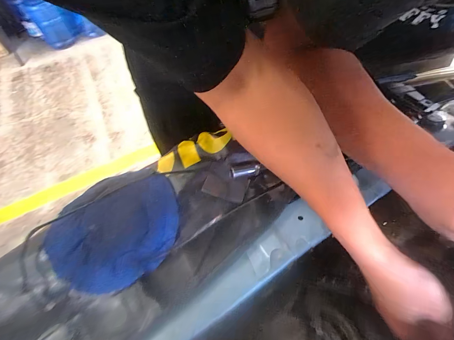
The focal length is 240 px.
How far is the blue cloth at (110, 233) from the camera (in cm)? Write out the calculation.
Edge pixels: (53, 270), (178, 205)
True size ≈ 20.5 cm
Size in the image = sqrt((178 - 53)^2 + (270 - 205)^2) = 141 px
Distance from the camera = focal length * true size / size in the image = 240 * 20.5 / 141 = 34.9 cm
